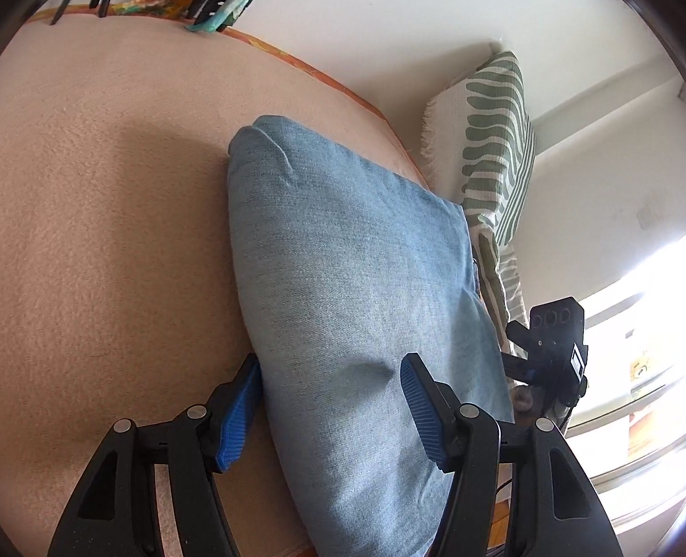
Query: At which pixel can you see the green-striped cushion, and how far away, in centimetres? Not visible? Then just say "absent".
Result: (x=499, y=140), 49.1 centimeters
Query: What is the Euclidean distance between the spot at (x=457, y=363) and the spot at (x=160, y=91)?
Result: 30.2 centimeters
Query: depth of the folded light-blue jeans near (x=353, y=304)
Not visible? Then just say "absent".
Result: 12.2 centimeters
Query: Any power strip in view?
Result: nope
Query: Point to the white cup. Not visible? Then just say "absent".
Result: absent
